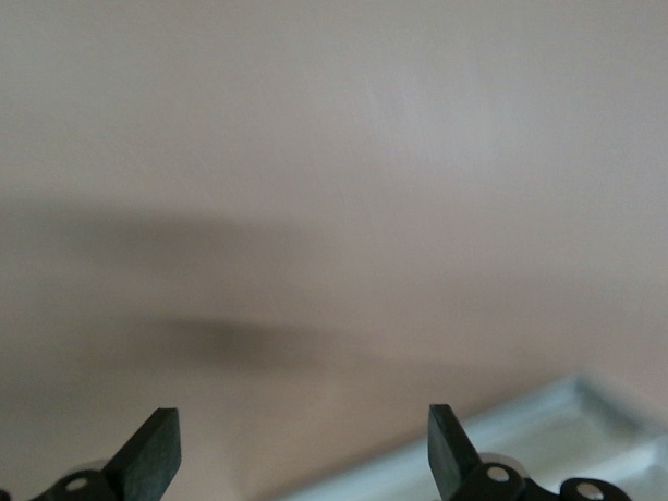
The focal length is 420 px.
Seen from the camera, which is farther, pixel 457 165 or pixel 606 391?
pixel 606 391

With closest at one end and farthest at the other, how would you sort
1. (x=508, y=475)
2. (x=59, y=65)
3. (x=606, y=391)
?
(x=508, y=475) → (x=59, y=65) → (x=606, y=391)

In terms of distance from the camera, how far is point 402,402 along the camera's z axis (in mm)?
311

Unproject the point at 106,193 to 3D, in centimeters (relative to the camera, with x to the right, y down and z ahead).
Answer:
(-13.8, -3.5, 25.5)

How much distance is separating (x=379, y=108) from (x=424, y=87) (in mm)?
31

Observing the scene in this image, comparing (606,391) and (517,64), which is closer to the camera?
(517,64)

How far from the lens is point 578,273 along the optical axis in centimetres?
30.7

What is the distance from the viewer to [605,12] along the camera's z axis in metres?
0.269

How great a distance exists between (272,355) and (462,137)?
194mm

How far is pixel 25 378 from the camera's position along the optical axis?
0.895 feet

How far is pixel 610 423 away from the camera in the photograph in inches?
11.37

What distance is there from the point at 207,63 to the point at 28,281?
0.572ft

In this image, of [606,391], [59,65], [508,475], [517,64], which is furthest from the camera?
[606,391]

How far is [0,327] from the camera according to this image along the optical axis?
10.39 inches

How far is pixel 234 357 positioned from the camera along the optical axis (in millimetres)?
288

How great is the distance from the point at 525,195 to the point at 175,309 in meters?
0.248

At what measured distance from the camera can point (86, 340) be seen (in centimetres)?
27.2

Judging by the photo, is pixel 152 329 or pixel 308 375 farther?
pixel 308 375

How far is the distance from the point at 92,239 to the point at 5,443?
0.156m

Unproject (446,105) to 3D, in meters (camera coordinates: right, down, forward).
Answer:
(0.071, -0.093, 0.270)

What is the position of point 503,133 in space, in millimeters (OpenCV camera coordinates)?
(112, -77, 278)

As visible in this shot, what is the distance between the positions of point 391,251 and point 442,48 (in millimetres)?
131

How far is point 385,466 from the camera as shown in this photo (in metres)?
0.309
